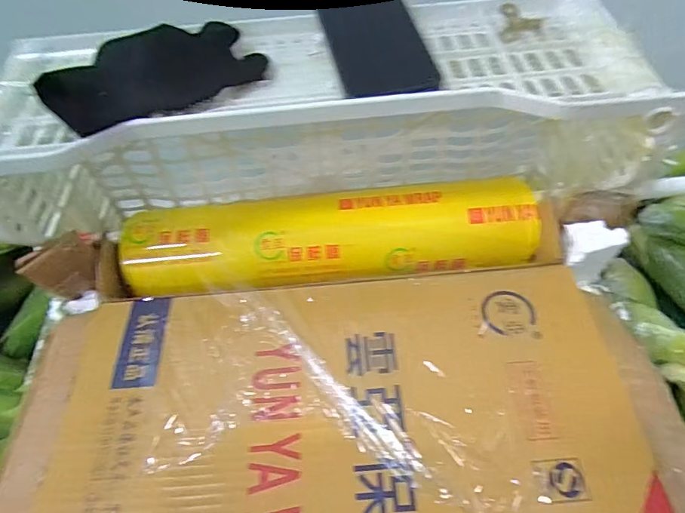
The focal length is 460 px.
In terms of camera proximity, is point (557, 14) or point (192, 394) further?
point (557, 14)

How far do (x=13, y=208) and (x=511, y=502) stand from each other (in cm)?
43.2

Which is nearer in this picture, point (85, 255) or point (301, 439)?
point (301, 439)

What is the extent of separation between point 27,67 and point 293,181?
25.9cm

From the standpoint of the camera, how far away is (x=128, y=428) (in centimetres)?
34.1

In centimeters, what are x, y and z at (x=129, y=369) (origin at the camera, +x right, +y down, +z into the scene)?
(-17.2, 9.1, 36.7)

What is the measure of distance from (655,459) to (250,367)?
29.7 cm

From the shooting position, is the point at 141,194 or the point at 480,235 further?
the point at 141,194

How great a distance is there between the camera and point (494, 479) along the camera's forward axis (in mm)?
308

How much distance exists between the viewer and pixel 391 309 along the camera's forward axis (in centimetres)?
39.0

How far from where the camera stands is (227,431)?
1.102ft

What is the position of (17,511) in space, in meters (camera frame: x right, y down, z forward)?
(-0.230, 0.181, 0.322)

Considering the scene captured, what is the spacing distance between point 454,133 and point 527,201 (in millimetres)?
104

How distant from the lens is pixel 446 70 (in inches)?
14.28

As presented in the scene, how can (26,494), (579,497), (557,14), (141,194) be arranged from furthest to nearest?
(141,194) > (557,14) > (26,494) > (579,497)

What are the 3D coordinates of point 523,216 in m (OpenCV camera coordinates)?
(0.178, -0.040, 0.450)

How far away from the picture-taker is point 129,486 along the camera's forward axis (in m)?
0.318

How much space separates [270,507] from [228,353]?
120mm

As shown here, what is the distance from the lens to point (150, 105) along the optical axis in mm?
342

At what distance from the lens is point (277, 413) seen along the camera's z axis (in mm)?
343

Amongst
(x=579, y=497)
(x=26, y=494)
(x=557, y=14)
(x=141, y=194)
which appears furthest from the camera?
(x=141, y=194)

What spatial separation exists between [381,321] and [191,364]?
158mm

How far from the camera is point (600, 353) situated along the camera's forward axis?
13.88 inches
